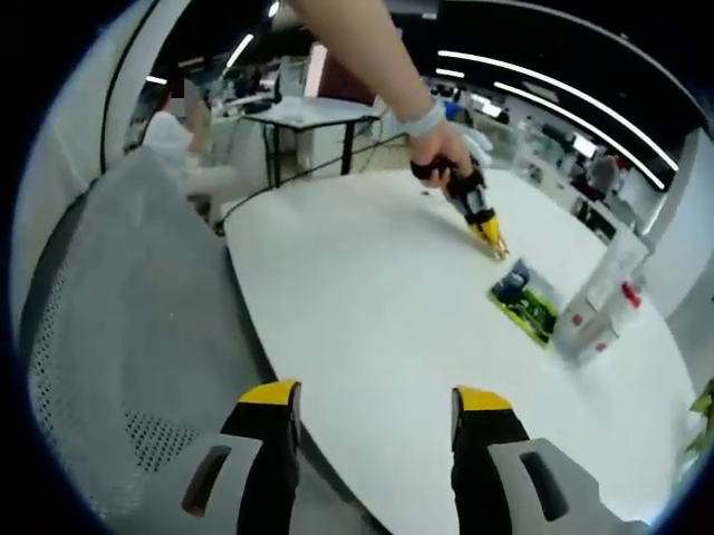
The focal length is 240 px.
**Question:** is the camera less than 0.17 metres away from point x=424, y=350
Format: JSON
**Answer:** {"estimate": false}

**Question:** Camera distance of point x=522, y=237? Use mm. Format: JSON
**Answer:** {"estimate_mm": 448}

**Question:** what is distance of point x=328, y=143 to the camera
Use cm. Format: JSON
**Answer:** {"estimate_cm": 174.8}

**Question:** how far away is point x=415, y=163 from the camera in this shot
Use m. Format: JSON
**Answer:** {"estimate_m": 0.315}

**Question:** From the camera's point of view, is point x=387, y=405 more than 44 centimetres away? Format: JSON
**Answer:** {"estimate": false}

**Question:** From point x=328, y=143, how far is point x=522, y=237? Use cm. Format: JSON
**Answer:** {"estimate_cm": 181.8}

